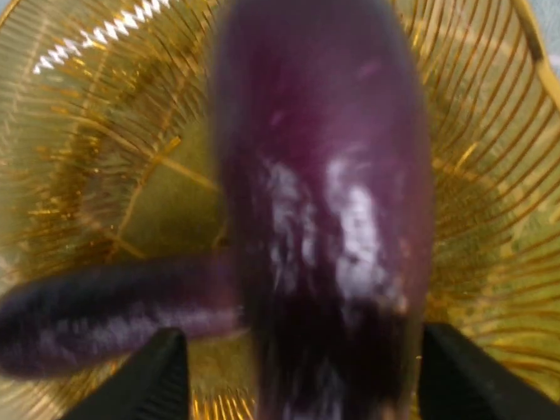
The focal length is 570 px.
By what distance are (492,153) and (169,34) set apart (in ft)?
0.447

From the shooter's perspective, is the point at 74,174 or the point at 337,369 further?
the point at 74,174

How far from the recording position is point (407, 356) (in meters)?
0.115

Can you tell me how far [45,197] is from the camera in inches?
9.94

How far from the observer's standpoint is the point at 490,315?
155 millimetres

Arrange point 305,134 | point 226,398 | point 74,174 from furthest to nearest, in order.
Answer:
1. point 74,174
2. point 226,398
3. point 305,134

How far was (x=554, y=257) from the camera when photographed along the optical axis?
5.61 inches

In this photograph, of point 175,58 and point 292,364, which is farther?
point 175,58

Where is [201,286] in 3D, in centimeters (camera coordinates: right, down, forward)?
(-2.4, 2.4, 17.5)

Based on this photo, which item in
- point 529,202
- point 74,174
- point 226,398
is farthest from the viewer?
point 74,174

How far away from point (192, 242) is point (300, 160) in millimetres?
119

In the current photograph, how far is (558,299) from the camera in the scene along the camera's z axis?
0.139m

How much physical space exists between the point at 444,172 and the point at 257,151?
7.5 centimetres

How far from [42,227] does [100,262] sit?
0.111ft

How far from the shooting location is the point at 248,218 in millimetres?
115

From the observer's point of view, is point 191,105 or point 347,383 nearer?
point 347,383

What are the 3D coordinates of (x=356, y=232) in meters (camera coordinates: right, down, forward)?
(0.015, 0.004, 0.107)

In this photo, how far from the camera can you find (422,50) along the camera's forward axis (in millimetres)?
169

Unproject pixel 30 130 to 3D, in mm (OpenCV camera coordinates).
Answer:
(-107, -34, 246)

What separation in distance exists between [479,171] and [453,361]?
0.257 feet

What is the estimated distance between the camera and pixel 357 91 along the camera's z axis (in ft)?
0.360

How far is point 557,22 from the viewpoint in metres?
0.167

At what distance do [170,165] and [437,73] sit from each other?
0.112m
